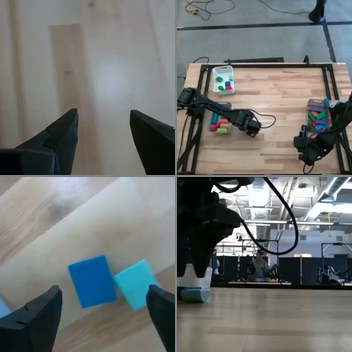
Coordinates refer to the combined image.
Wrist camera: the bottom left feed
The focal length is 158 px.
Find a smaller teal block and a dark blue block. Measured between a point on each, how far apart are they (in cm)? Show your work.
Smaller teal block: pixel (135, 284), depth: about 13.1 cm
Dark blue block: pixel (92, 281), depth: about 12.9 cm
Gap across the image: about 3.7 cm
Depth gap = 13.1 - 12.9 = 0.2 cm
Straight-line distance = sqrt(gap across the image^2 + depth gap^2) = sqrt(3.7^2 + 0.2^2) = 3.7 cm
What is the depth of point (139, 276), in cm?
12.9
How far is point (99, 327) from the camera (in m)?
0.17
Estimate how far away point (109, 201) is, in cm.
12.8
